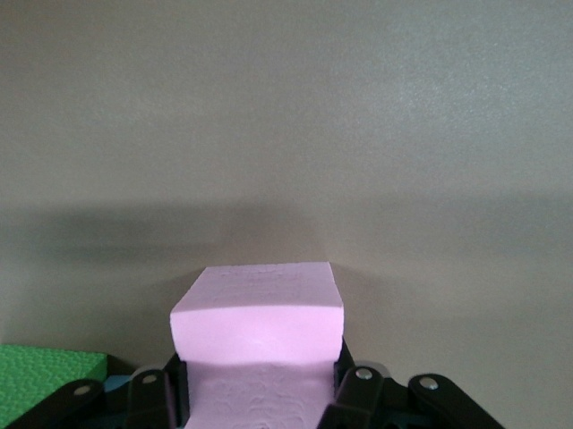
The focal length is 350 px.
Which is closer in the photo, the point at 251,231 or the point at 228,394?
the point at 228,394

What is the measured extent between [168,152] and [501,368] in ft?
0.678

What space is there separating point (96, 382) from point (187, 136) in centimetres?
10.9

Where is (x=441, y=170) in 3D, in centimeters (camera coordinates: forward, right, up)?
(16.7, 7.4, 2.2)

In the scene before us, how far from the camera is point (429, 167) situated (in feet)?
0.547

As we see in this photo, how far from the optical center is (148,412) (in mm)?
91

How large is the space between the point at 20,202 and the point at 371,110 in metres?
0.182

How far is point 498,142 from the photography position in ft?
0.538

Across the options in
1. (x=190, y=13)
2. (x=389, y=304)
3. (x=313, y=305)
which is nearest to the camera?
(x=313, y=305)

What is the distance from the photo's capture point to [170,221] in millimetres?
174

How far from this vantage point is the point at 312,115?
0.536 feet

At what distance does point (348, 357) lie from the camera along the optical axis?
0.128 metres

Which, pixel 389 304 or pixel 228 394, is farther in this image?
pixel 389 304

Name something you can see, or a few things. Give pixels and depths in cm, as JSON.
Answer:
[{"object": "pink block", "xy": [258, 308], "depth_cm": 11.8}]

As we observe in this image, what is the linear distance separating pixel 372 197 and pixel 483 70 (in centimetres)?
7.7

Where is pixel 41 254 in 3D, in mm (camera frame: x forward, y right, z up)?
(180, -129, -20)

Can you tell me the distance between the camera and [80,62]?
0.536 feet

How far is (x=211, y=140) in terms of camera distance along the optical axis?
0.167m
